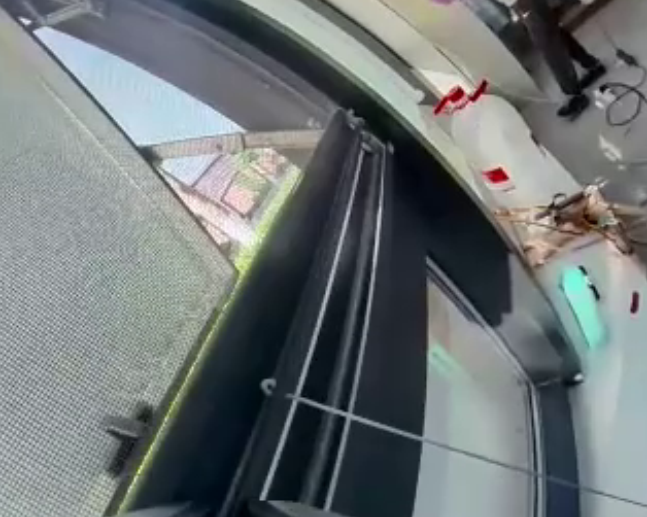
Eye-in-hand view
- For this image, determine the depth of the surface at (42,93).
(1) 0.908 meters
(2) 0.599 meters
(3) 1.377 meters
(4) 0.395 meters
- (4) 0.395 meters
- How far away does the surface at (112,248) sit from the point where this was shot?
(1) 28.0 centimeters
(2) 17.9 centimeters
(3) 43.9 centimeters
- (3) 43.9 centimeters
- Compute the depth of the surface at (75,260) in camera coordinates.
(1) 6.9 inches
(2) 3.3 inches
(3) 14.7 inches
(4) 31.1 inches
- (3) 14.7 inches
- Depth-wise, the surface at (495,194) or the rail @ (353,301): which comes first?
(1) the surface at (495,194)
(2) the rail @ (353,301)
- (2) the rail @ (353,301)
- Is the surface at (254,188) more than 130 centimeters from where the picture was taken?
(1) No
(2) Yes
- (1) No
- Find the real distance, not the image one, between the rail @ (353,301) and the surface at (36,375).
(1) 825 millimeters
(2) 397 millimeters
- (2) 397 millimeters
